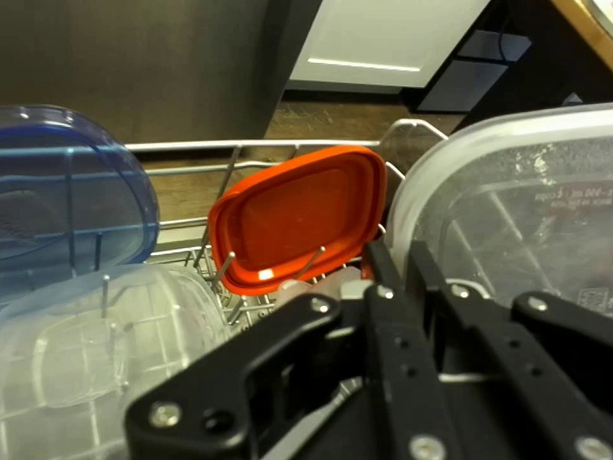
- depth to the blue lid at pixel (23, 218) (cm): 29.6
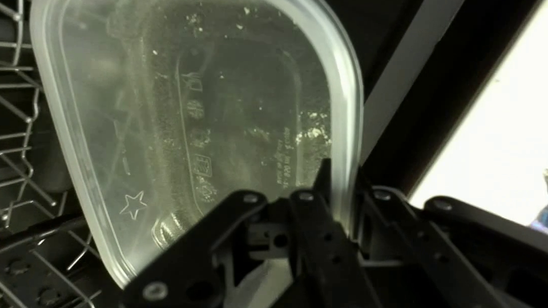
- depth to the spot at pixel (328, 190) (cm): 13.8
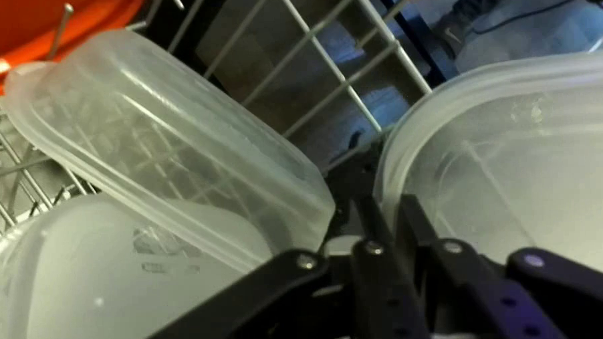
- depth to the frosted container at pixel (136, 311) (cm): 23.8
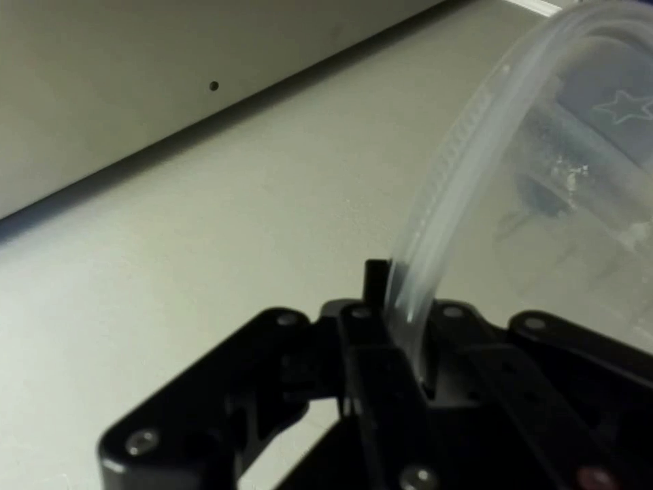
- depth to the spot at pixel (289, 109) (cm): 83.5
